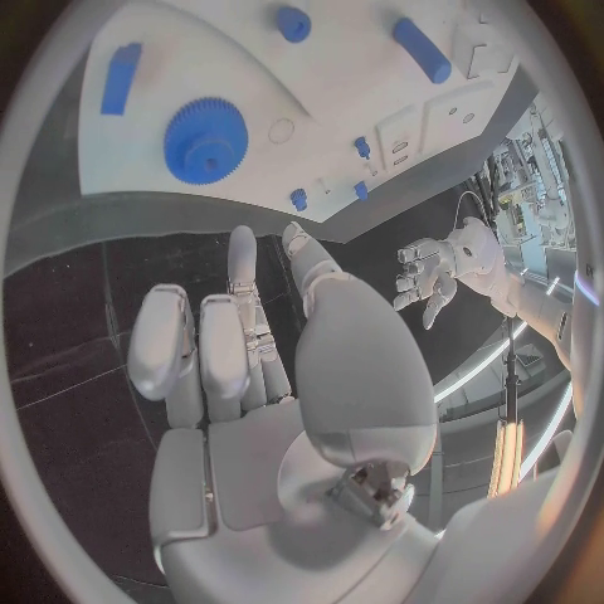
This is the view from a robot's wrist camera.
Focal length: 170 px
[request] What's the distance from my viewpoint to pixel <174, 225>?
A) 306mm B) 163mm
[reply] B
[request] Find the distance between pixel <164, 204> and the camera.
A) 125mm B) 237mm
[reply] A
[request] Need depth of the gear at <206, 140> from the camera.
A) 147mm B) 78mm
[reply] B
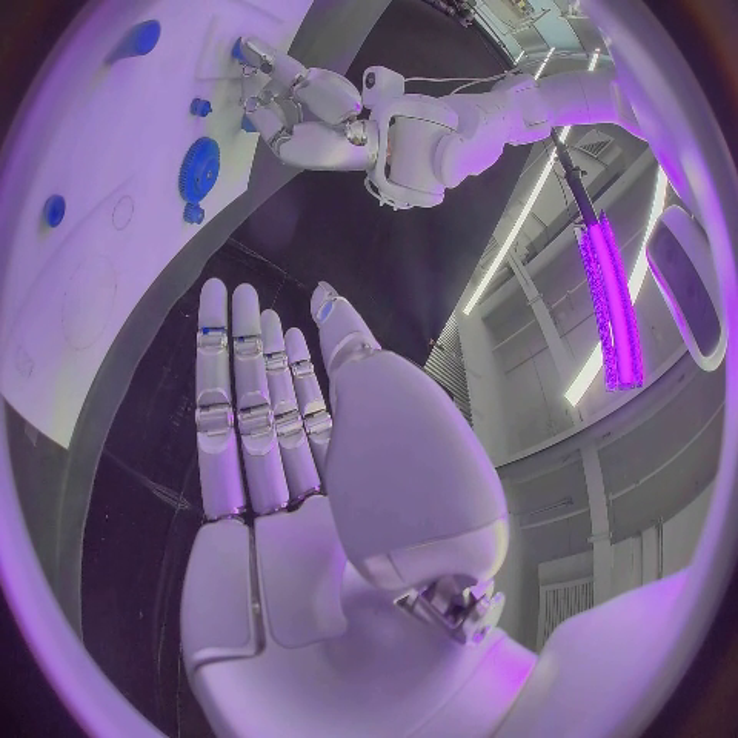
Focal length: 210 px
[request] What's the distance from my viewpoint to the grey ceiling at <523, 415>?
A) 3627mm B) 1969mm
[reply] B
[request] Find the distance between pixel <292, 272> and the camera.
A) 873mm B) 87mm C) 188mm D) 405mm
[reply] A
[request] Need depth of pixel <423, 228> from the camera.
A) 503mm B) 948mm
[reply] B
